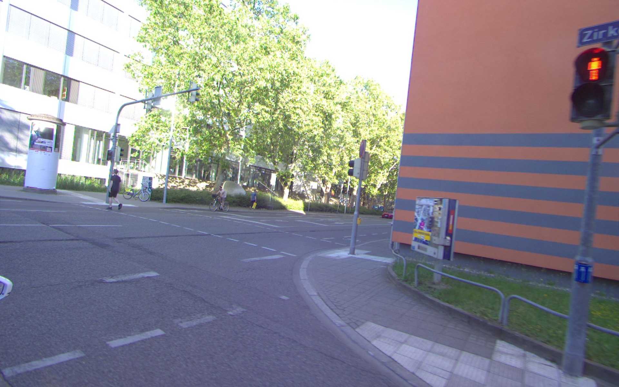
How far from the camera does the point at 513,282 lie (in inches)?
259

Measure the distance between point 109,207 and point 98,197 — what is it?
24.2ft

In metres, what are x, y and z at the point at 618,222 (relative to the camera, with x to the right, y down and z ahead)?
(6.12, 0.39, 6.32)

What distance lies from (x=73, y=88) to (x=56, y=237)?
27667 mm

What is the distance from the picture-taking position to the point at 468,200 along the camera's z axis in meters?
7.72

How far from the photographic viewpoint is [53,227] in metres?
8.26

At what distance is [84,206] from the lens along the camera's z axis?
51.8ft

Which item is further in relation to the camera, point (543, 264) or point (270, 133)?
point (270, 133)

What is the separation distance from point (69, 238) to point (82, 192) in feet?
59.7

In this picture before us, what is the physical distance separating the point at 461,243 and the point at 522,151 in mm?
2398

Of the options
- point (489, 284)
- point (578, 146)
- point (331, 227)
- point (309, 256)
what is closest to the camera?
point (489, 284)

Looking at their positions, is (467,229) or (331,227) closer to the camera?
(467,229)

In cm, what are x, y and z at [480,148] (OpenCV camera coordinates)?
(407, -124, 762)

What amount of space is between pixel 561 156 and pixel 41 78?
3434 cm

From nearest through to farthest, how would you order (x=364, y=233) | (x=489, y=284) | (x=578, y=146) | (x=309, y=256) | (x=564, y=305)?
(x=564, y=305) → (x=489, y=284) → (x=578, y=146) → (x=309, y=256) → (x=364, y=233)

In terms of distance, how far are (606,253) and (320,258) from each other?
618cm

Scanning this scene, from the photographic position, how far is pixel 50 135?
17512 mm

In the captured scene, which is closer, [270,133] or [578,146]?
[578,146]

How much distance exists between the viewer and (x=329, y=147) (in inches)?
1795

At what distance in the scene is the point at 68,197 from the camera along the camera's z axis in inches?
707

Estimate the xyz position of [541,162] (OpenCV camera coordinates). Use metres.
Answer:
(5.08, -0.85, 7.02)

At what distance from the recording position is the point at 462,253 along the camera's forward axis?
7.73 meters

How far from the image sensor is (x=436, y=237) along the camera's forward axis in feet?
17.9
